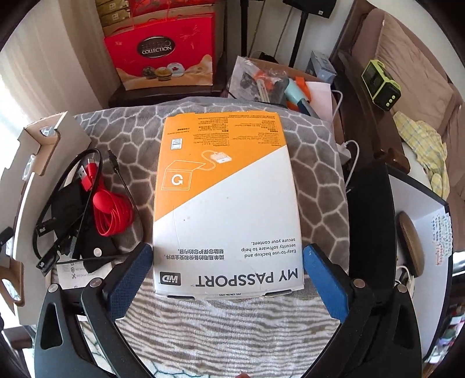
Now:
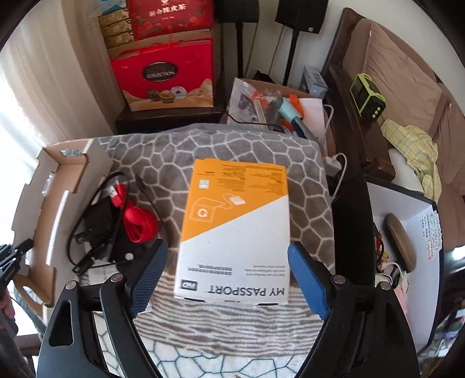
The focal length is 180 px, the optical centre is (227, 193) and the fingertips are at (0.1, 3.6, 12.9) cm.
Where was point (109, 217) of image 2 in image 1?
[78, 204]
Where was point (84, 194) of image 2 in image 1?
[53, 176]
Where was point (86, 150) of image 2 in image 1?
[57, 125]
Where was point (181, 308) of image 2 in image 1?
[158, 319]
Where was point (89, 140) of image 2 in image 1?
[62, 114]
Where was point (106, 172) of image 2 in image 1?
[81, 151]
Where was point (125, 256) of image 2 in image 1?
[94, 251]
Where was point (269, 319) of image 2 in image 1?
[267, 337]
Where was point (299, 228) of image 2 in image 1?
[311, 225]
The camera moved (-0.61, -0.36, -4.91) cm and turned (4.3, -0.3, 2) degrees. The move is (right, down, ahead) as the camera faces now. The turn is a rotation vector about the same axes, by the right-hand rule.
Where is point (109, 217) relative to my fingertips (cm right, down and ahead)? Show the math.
In image 1: (78, 204)
Lens distortion: too large to triangulate
Depth: about 18.2 cm
Right of the camera: about -14.3 cm
Down from the camera: about 3.0 cm
From the fingertips = (right, down, depth) - fingertips = (-14.3, 3.0, 18.2) - (0.1, 3.6, 12.9) = (-14.4, -0.6, 5.3) cm
Would closing now pinch that exact spot? no
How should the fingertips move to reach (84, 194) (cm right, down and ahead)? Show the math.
In image 1: (53, 176)
Lens distortion: too large to triangulate
Depth: about 17.6 cm
Right of the camera: about -18.5 cm
Down from the camera: about 0.1 cm
From the fingertips = (right, down, depth) - fingertips = (-18.5, 0.1, 17.6) - (0.1, 3.6, 12.9) = (-18.6, -3.5, 4.7) cm
Would closing now pinch that exact spot? no
